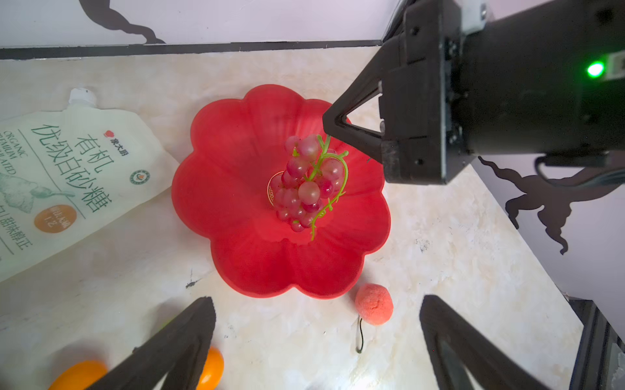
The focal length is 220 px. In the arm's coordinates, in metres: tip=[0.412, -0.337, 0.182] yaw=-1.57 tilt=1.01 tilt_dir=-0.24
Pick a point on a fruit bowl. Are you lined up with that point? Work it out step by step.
Fruit bowl: at (268, 259)
Where the gripper would land, going straight down: (257, 312)
Error right in the image ≈ 0.003 m
Error up in the image ≈ 0.049 m
Image right, in the arm's axes = (cos(yaw), sin(yaw)) = (cos(-1.57), sin(-1.57)) = (0.001, -1.000)
Image up, in the arm's axes = (-sin(yaw), cos(yaw)) = (1.000, 0.001)
Move = error right × image right + error up × image up = 0.003 × (0.001, -1.000) + 0.049 × (1.000, 0.001) = (0.049, -0.003) m
Goal = tip + move = (0.412, -0.337) + (0.049, -0.003) = (0.461, -0.340) m
Distance to move = √(0.049² + (-0.003)²) = 0.049 m
Lined up (within 0.02 m)? 0.049 ≥ 0.02, so no
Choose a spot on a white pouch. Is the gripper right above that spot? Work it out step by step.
White pouch: at (85, 163)
Where the gripper would land, going straight down: (257, 312)
Error right in the image ≈ -0.184 m
Error up in the image ≈ 0.123 m
Image right, in the arm's axes = (cos(yaw), sin(yaw)) = (cos(-1.57), sin(-1.57)) = (0.001, -1.000)
Image up, in the arm's axes = (-sin(yaw), cos(yaw)) = (1.000, 0.001)
Move = error right × image right + error up × image up = -0.184 × (0.001, -1.000) + 0.123 × (1.000, 0.001) = (0.123, 0.184) m
Goal = tip + move = (0.412, -0.337) + (0.123, 0.184) = (0.535, -0.153) m
Distance to move = √(0.123² + 0.184²) = 0.221 m
Lined up (within 0.02 m)? 0.221 ≥ 0.02, so no
